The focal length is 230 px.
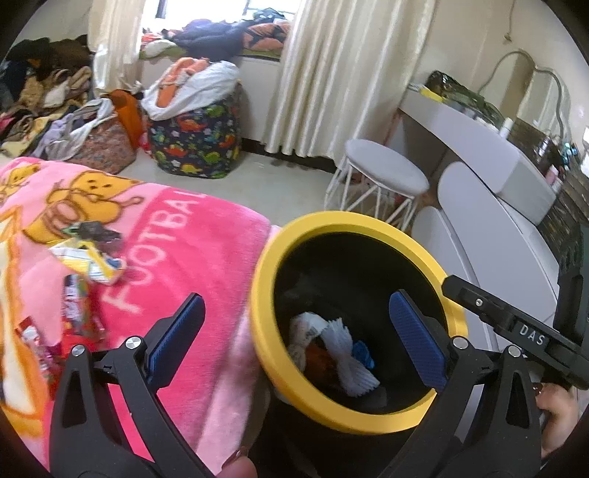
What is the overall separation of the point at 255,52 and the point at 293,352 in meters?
1.421

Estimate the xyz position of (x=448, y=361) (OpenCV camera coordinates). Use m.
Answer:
(0.056, 0.046, 0.058)

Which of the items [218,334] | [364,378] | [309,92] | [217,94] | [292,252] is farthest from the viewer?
[309,92]

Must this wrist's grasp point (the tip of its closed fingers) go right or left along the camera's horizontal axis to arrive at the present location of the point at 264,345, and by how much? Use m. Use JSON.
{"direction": "left", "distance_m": 0.022}

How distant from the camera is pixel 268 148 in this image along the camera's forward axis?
48.43 inches

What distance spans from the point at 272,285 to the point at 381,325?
10.47 inches

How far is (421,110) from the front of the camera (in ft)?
2.721

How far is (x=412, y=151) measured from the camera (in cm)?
122.4

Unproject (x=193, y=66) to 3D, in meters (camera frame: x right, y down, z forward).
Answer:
(-0.471, -0.782, 0.759)

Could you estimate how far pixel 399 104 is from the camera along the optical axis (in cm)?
104.3

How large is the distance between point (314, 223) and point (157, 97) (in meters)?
1.043

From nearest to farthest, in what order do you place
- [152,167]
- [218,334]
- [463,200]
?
[218,334]
[463,200]
[152,167]

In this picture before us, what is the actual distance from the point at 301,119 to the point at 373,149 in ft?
1.709

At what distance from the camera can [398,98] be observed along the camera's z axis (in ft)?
3.288

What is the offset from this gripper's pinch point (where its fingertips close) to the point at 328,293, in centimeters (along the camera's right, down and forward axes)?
(6.1, 7.0, 26.0)

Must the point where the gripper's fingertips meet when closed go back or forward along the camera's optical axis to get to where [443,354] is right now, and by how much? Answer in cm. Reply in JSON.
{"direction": "back", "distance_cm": 7.0}

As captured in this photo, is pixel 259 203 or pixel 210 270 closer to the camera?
pixel 210 270

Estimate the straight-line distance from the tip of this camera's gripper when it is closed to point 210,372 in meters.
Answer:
0.116

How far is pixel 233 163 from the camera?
4.068ft

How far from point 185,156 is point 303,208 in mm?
675

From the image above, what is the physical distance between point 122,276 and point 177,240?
0.080 meters

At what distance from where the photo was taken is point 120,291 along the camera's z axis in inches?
6.95

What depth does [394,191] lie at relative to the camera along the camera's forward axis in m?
0.678

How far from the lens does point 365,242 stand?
1.028 feet

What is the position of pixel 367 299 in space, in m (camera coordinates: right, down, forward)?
(0.128, 0.115, 0.373)

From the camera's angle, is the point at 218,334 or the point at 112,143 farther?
the point at 112,143

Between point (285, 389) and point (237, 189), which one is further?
point (237, 189)
